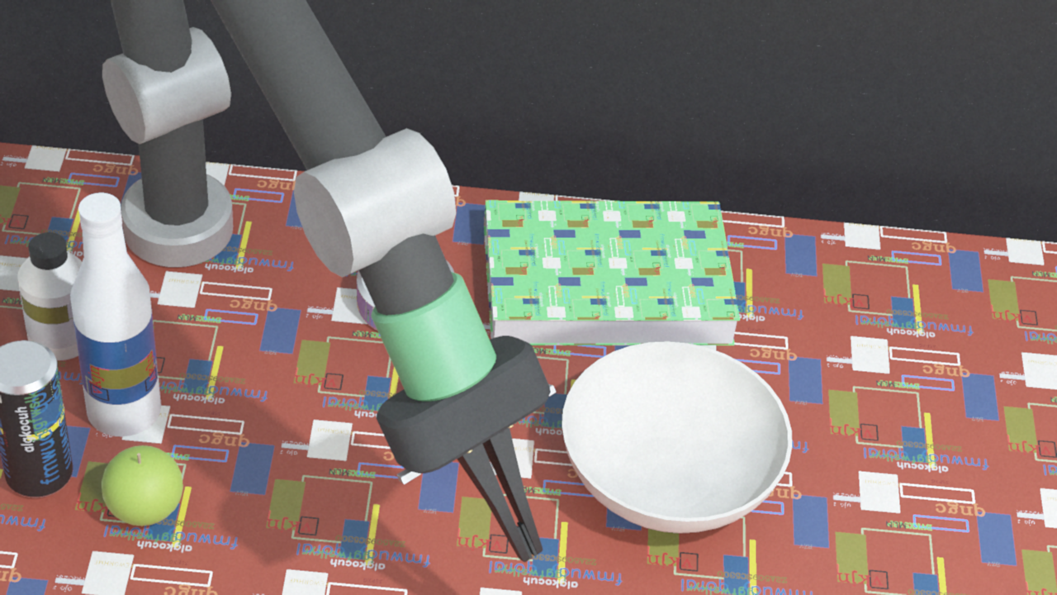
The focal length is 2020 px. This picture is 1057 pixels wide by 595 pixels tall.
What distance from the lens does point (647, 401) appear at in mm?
1678

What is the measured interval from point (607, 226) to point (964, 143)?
0.46 m

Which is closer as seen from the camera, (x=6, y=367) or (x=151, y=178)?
(x=6, y=367)

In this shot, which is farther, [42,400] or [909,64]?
[909,64]

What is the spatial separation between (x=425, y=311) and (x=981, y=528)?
560mm

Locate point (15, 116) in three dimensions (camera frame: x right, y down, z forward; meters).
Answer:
(-0.534, -0.188, 2.101)

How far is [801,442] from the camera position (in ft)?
5.52

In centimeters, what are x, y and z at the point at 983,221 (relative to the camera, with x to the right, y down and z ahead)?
(47.7, -8.0, 211.9)

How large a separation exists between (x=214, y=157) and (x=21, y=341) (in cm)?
63.0

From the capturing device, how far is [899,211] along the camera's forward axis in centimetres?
211.6

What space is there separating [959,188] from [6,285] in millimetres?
965

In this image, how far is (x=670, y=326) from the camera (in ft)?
5.68

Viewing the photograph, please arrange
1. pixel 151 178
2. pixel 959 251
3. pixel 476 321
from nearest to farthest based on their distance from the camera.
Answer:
pixel 476 321 < pixel 151 178 < pixel 959 251

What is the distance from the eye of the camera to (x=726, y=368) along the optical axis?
1663 millimetres

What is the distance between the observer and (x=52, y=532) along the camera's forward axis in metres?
1.57

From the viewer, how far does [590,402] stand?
1650mm

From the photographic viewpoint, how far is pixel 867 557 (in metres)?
1.61
